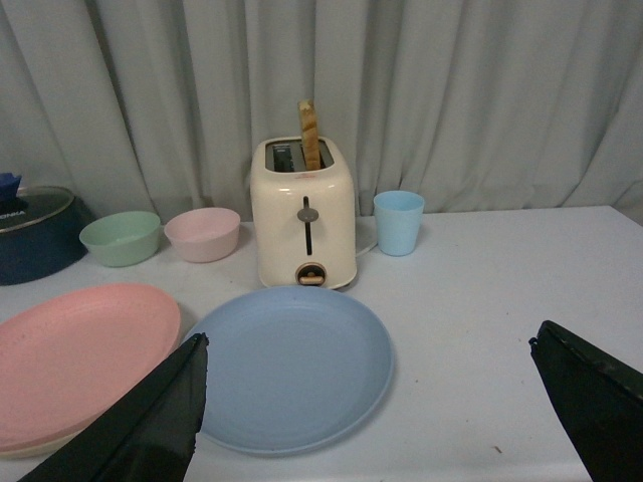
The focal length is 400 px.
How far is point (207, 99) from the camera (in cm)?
58.9
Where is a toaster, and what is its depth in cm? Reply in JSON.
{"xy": [302, 208], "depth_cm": 46.5}
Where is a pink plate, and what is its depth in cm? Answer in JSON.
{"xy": [74, 351], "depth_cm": 45.7}
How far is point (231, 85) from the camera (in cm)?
58.2
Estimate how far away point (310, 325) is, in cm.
48.6
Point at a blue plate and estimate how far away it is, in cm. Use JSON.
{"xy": [299, 356], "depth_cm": 44.2}
